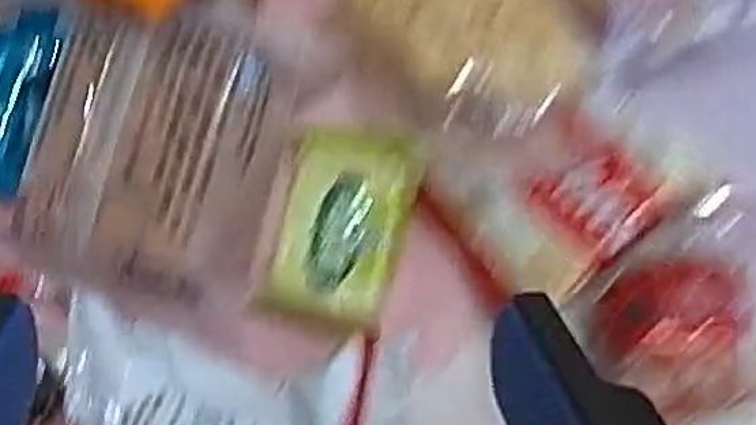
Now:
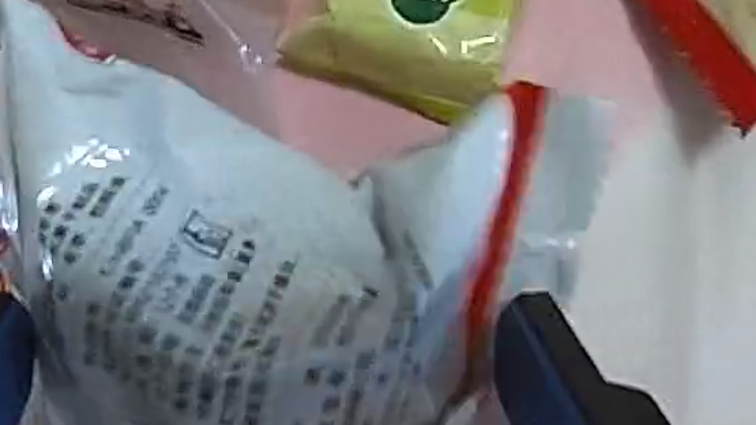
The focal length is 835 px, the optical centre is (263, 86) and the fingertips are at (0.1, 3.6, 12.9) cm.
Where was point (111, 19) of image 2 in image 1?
[145, 293]
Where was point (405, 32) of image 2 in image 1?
[313, 299]
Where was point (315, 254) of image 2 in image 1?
[264, 424]
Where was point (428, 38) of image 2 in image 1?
[327, 302]
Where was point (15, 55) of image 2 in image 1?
[88, 322]
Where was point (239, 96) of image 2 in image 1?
[219, 336]
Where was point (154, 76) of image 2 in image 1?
[168, 330]
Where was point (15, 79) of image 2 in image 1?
[90, 336]
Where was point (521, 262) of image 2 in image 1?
[366, 424]
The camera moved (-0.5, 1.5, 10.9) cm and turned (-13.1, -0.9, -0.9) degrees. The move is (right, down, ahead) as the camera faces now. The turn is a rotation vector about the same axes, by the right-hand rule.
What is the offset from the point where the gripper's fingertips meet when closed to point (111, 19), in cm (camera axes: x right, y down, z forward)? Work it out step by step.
In image 1: (145, 293)
Lens distortion: too large to triangulate
Depth ≈ 15.2 cm
Right of the camera = (x − centre x) × depth / focal length = (111 − 263) × 15.2 / 835 = -2.8 cm
Down from the camera = (y − centre y) × depth / focal length = (19 − 86) × 15.2 / 835 = -1.2 cm
From the fingertips = (right, down, depth) − fingertips = (-2.8, -1.2, 15.2) − (0.1, 3.6, 12.9) = (-2.9, -4.8, 2.3) cm
Would closing now pinch that exact spot? no
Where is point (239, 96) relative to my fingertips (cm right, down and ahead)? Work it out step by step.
In image 1: (219, 336)
Lens distortion: too large to triangulate
Depth ≈ 15.6 cm
Right of the camera = (x − centre x) × depth / focal length = (239 − 263) × 15.6 / 835 = -0.4 cm
Down from the camera = (y − centre y) × depth / focal length = (96 − 86) × 15.6 / 835 = 0.2 cm
From the fingertips = (right, down, depth) − fingertips = (-0.4, 0.2, 15.6) − (0.1, 3.6, 12.9) = (-0.5, -3.4, 2.7) cm
Would closing now pinch that exact spot? no
